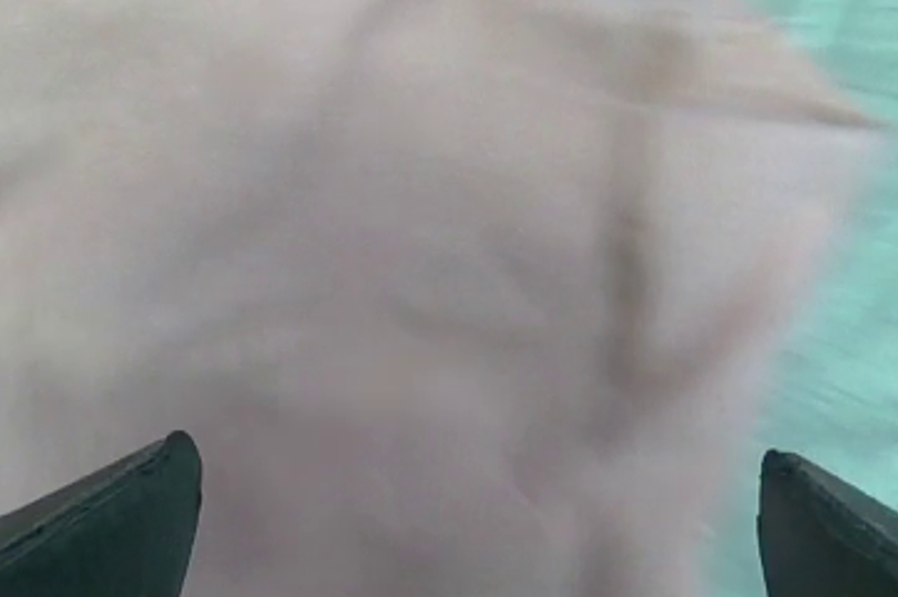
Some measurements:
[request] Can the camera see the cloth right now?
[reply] Yes
